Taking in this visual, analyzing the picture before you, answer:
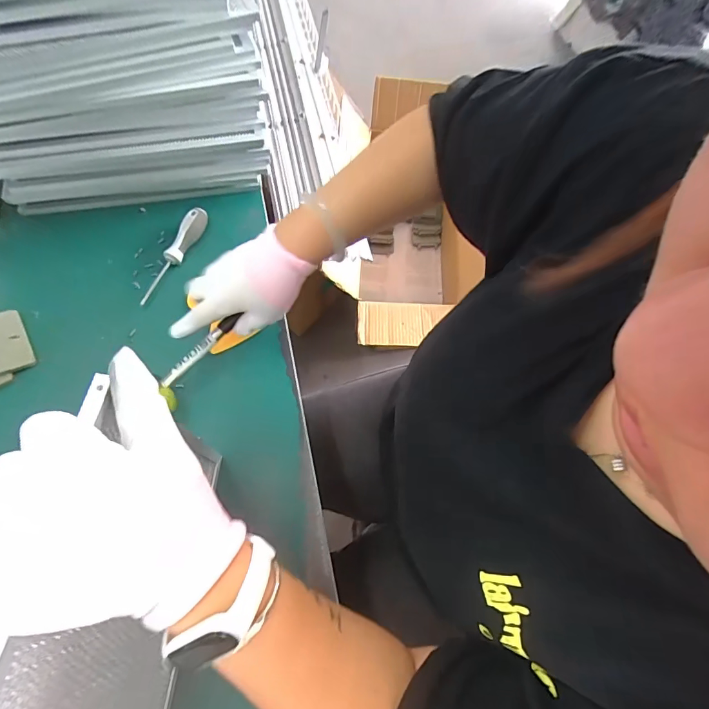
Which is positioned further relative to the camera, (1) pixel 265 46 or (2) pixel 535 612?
(1) pixel 265 46

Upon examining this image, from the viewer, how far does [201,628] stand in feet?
0.701

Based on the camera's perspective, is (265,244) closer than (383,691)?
No

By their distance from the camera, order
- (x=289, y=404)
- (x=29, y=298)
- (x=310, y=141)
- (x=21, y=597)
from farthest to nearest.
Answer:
(x=310, y=141), (x=29, y=298), (x=289, y=404), (x=21, y=597)

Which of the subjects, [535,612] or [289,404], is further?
[289,404]

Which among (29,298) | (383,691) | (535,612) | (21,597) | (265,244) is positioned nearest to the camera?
(21,597)

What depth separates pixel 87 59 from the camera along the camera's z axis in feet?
1.393

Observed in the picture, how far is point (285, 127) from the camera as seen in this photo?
36.44 inches

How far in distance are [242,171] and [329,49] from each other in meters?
1.861

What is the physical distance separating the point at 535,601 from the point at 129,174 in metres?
0.642

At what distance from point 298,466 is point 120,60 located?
1.497 feet

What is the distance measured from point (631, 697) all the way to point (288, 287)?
1.276 ft

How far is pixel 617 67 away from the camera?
0.235 m

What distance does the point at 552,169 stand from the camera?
27.0 cm

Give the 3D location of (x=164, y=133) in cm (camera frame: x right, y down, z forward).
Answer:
(-22.8, -26.4, 51.7)

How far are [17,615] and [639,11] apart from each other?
2.210 meters

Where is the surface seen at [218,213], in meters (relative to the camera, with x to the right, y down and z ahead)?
(-0.198, -0.202, 0.616)

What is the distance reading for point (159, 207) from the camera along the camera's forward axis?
621 millimetres

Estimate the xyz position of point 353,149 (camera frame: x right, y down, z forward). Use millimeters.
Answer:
(-1, -585, 1224)

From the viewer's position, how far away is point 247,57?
0.491 meters

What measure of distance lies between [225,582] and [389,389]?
1.442 ft

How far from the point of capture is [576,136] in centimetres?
24.8

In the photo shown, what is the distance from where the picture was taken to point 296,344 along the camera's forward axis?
1.379m
